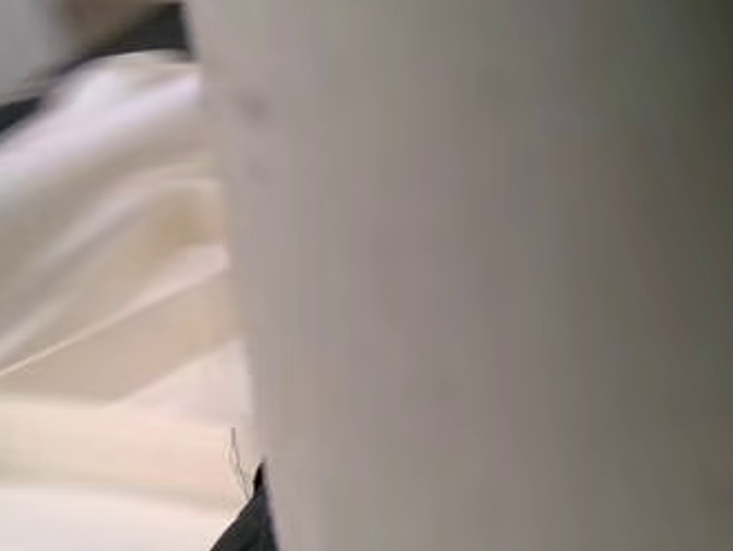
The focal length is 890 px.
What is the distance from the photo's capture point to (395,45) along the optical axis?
0.049 meters

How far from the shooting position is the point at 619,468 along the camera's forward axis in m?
0.053

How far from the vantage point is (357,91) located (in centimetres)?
5.0

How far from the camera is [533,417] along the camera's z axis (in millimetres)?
53

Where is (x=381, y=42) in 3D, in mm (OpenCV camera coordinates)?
(1, -13, 49)

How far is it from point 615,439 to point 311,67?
28 mm

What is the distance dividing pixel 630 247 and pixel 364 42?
1.8 centimetres

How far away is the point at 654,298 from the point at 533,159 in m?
0.010

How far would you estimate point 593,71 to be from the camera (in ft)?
0.151

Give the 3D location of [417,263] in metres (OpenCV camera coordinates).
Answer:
(0.003, -0.001, 0.052)

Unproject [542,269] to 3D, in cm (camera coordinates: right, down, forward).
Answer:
(1.0, 0.0, 5.0)

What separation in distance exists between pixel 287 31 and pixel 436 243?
0.048 ft

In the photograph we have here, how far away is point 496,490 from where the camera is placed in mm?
56

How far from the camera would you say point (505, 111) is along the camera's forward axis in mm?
48

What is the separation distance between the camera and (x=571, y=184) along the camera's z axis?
48 millimetres

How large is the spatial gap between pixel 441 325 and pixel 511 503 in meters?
0.013

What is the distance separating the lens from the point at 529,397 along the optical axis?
53mm
